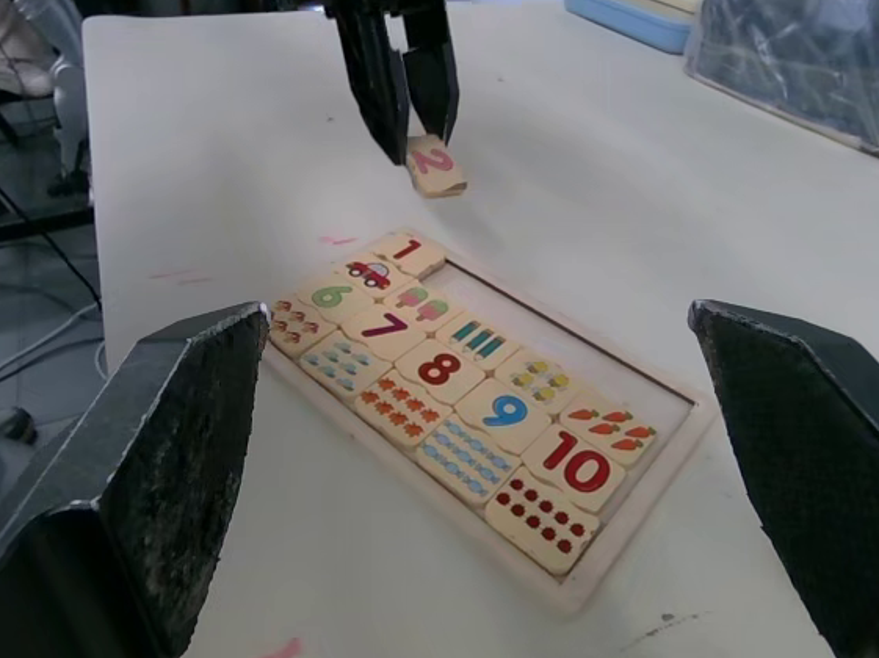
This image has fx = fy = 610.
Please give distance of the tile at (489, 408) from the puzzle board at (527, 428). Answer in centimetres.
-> 1.8cm
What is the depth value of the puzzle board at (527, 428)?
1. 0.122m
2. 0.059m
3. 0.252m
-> 3
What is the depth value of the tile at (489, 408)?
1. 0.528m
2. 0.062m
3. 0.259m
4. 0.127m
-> 3
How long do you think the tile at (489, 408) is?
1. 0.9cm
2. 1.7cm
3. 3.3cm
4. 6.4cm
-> 3
